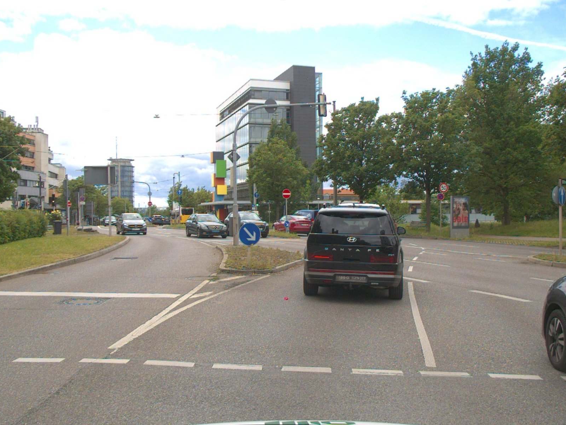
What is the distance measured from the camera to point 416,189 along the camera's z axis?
130ft

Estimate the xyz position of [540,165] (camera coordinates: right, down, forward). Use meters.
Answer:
(17.93, -3.12, 39.87)

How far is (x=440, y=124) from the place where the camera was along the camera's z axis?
3692cm

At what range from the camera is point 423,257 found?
70.9 ft

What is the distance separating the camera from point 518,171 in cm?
4046

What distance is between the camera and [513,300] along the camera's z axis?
450 inches

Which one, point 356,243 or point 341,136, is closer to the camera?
point 356,243

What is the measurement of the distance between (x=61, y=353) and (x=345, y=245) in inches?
195

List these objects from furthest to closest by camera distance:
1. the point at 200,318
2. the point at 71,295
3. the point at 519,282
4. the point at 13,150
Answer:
the point at 13,150 > the point at 519,282 > the point at 71,295 > the point at 200,318

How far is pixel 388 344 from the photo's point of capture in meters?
7.36

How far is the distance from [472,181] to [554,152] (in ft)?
62.9

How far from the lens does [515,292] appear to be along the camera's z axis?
41.9ft

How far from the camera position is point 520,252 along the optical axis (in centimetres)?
2548

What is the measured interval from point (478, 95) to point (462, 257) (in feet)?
71.8

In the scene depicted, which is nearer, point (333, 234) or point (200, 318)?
point (200, 318)

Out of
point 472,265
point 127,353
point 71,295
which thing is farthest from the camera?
point 472,265

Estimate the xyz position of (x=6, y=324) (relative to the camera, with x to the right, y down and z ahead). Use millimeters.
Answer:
(-3939, 1523, 8116)

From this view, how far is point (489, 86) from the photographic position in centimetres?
4232

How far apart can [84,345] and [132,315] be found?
2.10m

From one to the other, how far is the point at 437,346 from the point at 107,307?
5772 mm

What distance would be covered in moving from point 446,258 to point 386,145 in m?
19.0

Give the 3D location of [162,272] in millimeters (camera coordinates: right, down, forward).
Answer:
(-3314, 1585, 15753)
